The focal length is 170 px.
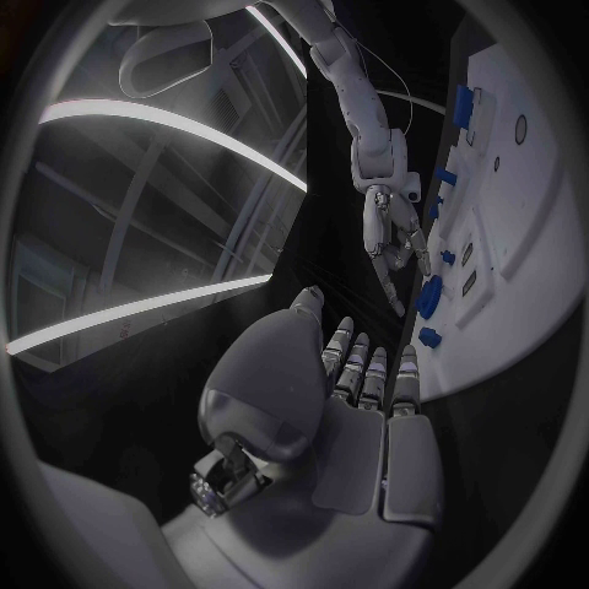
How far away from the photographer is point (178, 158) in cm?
146.7

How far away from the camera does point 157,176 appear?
1326mm

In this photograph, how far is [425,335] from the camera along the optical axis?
0.13 meters

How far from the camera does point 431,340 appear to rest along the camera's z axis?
0.414 feet

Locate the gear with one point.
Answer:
(431, 298)

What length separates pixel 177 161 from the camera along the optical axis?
1464mm
